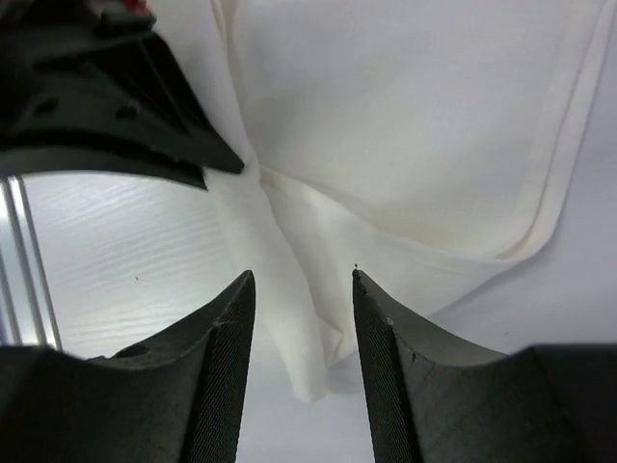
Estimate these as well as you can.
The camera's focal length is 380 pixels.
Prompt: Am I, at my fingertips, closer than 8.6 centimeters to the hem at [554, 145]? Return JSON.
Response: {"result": false}

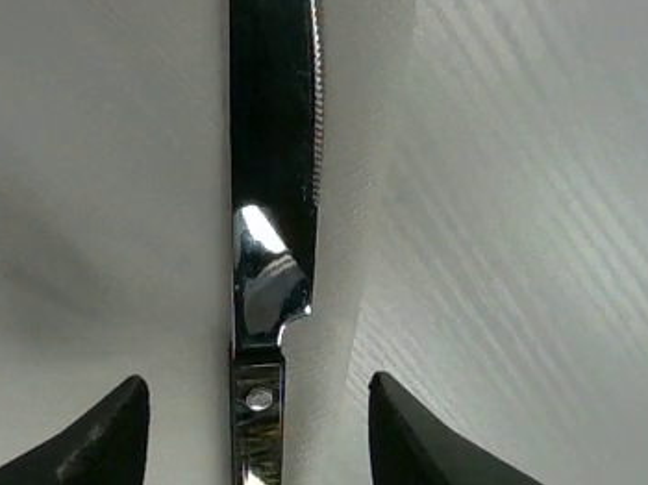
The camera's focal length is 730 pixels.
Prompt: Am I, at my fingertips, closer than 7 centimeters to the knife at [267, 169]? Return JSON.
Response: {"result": true}

